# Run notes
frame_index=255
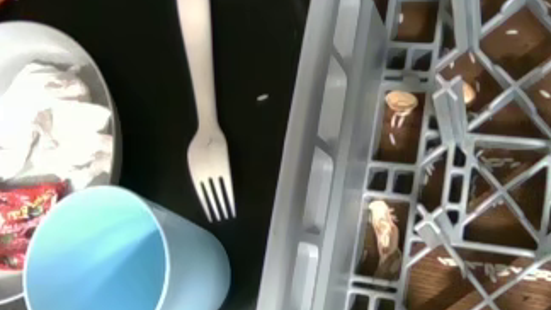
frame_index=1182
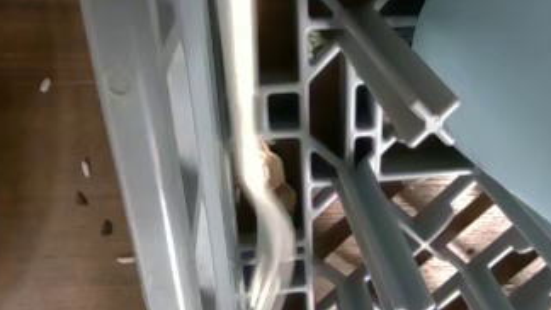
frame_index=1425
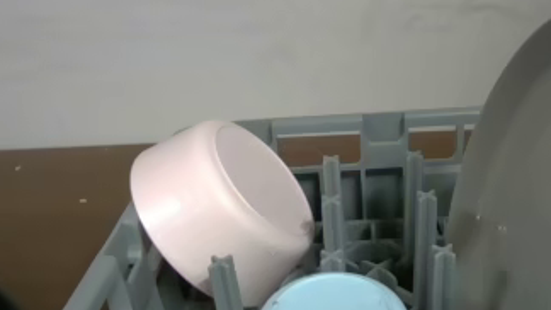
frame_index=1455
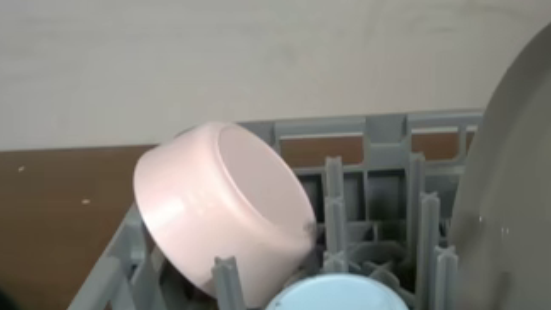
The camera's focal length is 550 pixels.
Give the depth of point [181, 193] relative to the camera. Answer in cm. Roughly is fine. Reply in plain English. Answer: Looks like 31 cm.
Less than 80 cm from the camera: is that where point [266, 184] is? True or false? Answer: True
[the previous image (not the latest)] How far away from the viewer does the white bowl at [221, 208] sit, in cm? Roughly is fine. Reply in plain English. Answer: 30 cm from the camera.
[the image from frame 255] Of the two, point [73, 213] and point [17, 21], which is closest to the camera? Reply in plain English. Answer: Looks like point [73, 213].
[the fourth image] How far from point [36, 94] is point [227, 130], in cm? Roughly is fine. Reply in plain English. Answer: Around 40 cm.
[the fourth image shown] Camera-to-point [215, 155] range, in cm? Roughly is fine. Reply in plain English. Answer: Estimated at 31 cm.
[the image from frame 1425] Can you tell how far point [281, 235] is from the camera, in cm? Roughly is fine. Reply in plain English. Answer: Roughly 31 cm.
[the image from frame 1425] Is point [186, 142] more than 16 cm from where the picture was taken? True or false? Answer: True
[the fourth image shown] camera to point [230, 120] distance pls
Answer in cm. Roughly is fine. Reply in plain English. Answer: The depth is 65 cm.
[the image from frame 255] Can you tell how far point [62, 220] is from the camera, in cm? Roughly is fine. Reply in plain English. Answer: It's roughly 27 cm from the lens.
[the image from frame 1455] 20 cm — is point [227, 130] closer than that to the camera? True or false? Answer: False
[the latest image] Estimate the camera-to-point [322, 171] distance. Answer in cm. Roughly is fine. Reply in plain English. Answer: 42 cm or so.
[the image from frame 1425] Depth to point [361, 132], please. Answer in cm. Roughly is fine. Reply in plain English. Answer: 40 cm, roughly.
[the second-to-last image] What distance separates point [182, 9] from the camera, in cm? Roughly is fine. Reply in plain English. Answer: Point [182, 9] sits about 60 cm away.
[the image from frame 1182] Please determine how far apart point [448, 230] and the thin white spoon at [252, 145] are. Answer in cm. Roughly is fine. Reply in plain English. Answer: Looks like 10 cm.
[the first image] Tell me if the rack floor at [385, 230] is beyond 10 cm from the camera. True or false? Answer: True
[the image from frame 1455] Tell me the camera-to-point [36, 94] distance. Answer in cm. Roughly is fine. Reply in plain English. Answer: It's about 66 cm away.
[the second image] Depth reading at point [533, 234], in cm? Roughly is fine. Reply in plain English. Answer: Somewhere near 16 cm.
